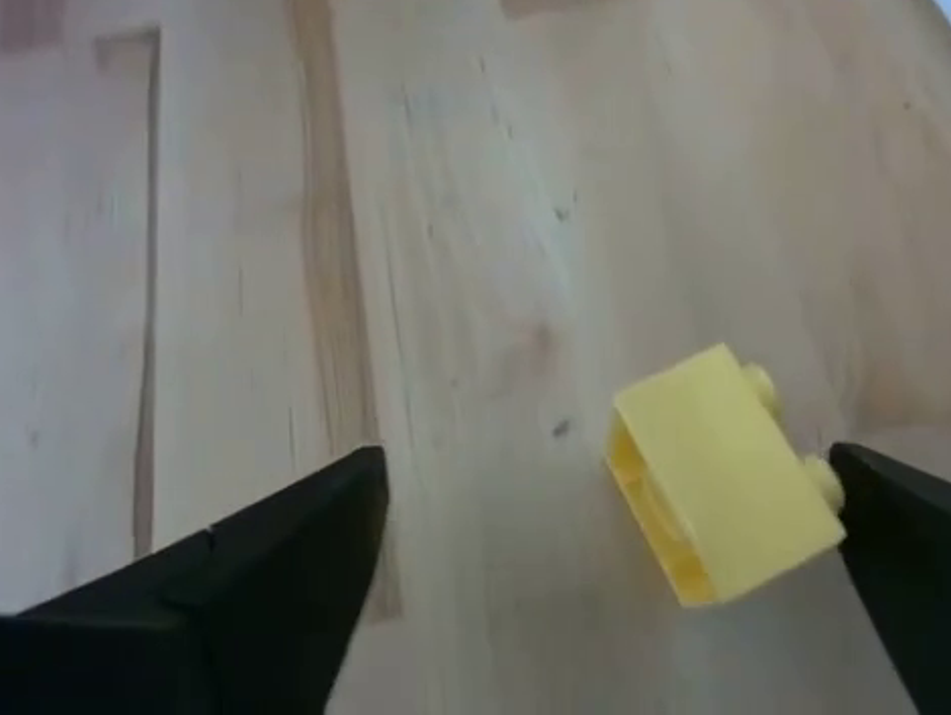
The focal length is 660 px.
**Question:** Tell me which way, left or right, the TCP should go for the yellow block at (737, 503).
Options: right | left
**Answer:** right

